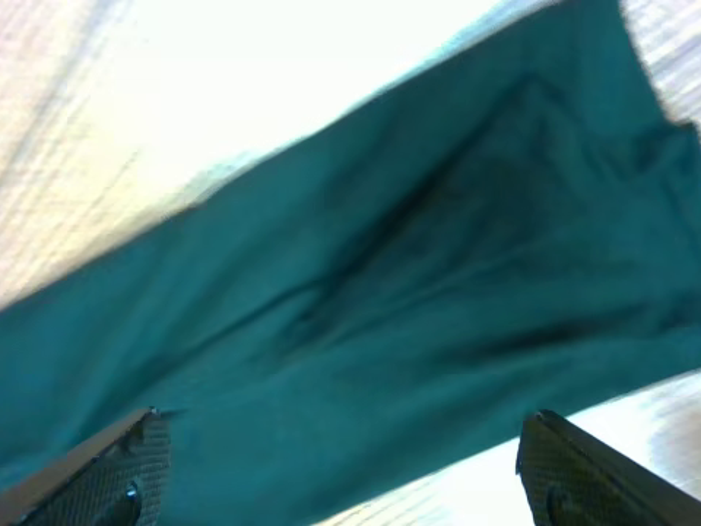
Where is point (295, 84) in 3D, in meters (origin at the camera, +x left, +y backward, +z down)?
(0.026, -0.225, -0.085)

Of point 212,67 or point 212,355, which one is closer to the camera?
point 212,67

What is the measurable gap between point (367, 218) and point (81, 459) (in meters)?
0.186

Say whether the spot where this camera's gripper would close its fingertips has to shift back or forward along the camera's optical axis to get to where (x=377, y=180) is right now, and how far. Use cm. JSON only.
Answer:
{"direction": "forward", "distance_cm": 13.9}

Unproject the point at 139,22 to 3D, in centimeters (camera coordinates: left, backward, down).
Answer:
(10.1, -22.4, -11.5)

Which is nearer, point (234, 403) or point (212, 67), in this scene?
point (212, 67)

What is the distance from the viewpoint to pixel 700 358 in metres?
0.235

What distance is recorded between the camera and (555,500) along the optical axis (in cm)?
8.2

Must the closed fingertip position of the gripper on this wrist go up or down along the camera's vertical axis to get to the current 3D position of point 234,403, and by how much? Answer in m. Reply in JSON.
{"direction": "down", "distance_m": 0.052}

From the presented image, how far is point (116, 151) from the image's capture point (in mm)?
248

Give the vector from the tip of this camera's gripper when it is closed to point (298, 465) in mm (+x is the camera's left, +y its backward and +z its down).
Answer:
(32, -207, 95)

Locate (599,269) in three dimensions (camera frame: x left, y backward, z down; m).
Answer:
(-0.121, -0.232, 0.003)

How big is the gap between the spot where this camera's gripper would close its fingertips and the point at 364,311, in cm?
16.3

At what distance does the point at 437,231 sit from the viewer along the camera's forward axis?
9.35 inches

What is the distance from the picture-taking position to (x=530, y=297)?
0.793ft

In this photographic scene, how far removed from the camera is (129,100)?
237 millimetres

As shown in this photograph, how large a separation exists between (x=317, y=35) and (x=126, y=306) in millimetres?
183

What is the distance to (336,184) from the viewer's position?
9.32 inches

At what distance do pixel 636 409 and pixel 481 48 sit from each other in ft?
0.682

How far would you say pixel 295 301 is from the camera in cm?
25.9

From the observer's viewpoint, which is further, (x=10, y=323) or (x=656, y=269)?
(x=10, y=323)

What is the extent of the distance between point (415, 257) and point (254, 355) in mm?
109

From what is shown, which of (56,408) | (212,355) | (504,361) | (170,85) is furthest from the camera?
(56,408)

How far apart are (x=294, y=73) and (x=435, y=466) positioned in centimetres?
23.6

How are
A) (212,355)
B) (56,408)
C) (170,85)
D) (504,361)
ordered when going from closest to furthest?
(170,85), (504,361), (212,355), (56,408)

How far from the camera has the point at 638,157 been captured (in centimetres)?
21.4

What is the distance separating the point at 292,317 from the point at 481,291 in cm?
10.2
